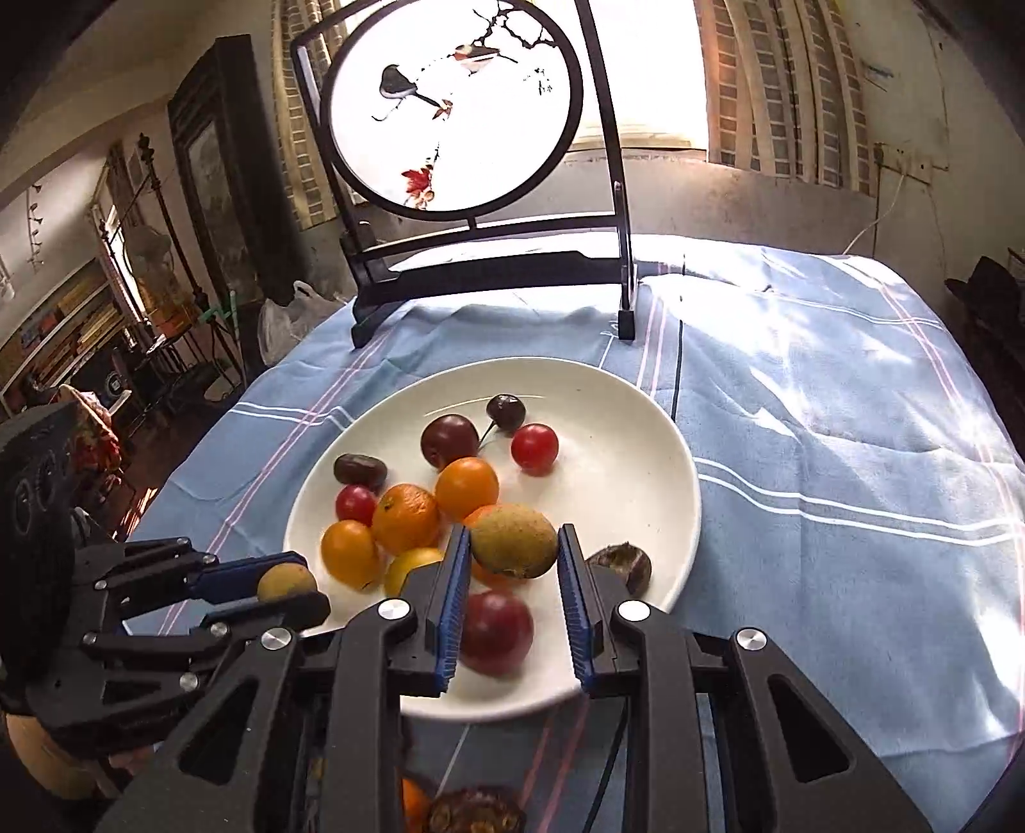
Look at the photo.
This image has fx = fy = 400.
To place the orange near (x=407, y=519) at the dark wrinkled fruit near (x=624, y=559), which direction across the image would it travel, left or right?
right
Is the red tomato near (x=535, y=443) too wide to fit between gripper fingers that open to 5cm?
no
Looking at this image, is the orange near (x=407, y=519) placed to the right or the left of the plate near (x=624, y=475)?
left
Using the wrist camera's axes, express the position of the red tomato near (x=535, y=443) relative to the dark wrinkled fruit near (x=624, y=559) as left/right, up/down and forward/back distances.
left by 3.9cm, up by 5.4cm, forward by 7.0cm
